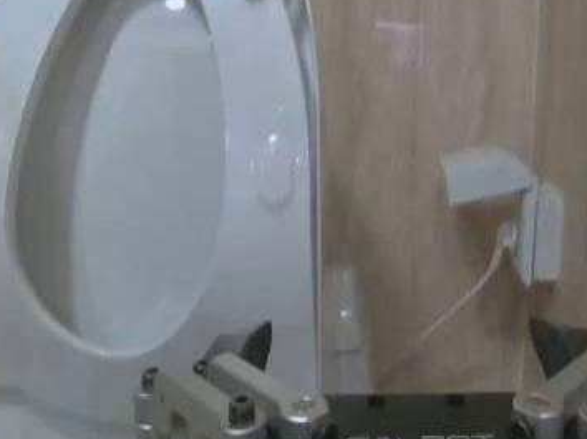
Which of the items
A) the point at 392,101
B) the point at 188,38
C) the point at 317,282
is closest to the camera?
the point at 317,282

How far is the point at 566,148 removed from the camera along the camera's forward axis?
65.7cm

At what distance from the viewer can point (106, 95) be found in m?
0.601

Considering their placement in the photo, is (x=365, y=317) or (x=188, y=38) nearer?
(x=188, y=38)

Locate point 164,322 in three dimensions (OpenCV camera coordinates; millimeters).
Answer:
(-130, 79, 590)

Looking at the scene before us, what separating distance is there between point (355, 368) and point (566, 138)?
0.357 metres

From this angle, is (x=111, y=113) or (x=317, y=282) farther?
(x=111, y=113)

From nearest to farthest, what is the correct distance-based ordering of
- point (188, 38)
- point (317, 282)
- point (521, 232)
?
point (317, 282) < point (188, 38) < point (521, 232)

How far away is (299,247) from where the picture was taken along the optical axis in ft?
1.624

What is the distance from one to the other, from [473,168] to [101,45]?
18.43 inches

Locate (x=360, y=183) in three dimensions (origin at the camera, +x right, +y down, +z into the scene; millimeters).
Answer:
(109, -45, 866)

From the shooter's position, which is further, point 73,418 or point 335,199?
point 335,199

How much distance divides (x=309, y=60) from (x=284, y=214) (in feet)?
0.367

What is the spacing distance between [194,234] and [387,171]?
0.381 metres

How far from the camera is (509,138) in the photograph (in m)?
0.816

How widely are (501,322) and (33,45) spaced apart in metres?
0.703

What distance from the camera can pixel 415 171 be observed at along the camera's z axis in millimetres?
848

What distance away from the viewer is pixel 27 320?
55.6 centimetres

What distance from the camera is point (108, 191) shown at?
601mm

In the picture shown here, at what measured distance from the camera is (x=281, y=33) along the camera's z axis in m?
0.519

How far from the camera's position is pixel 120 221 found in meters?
0.599

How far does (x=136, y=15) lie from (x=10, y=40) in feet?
0.389

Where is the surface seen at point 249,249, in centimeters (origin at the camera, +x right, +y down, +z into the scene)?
(-3.9, 2.0, 50.7)
